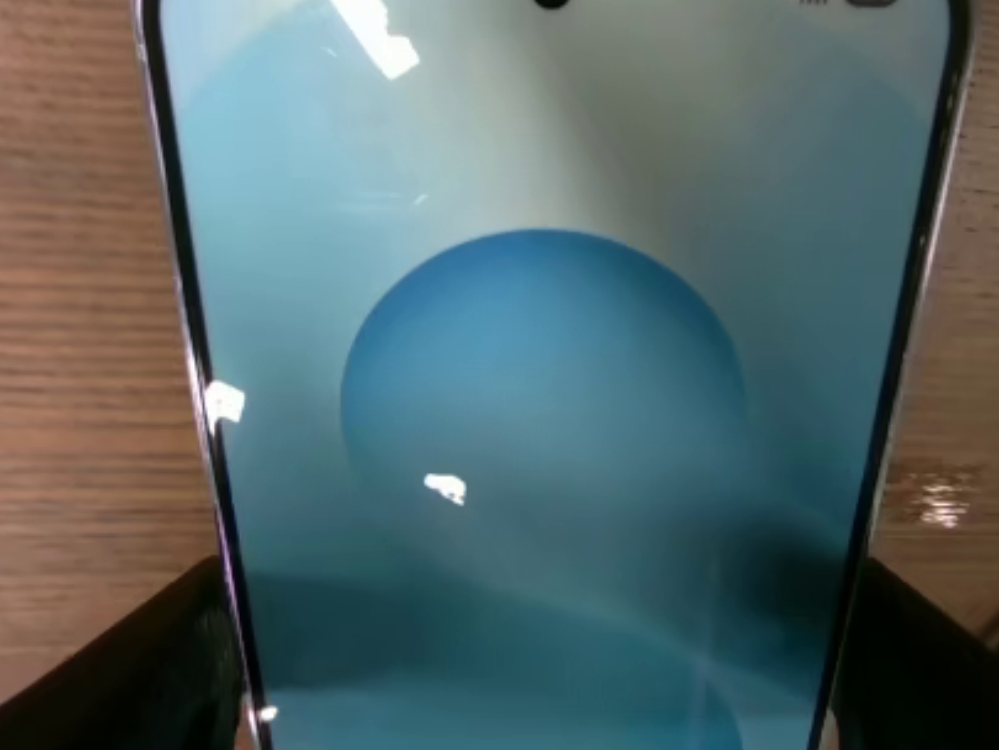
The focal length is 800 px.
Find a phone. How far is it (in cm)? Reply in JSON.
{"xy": [556, 139], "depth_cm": 7.0}
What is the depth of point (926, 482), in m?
0.17
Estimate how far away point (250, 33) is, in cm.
6.7
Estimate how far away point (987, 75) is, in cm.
13.2
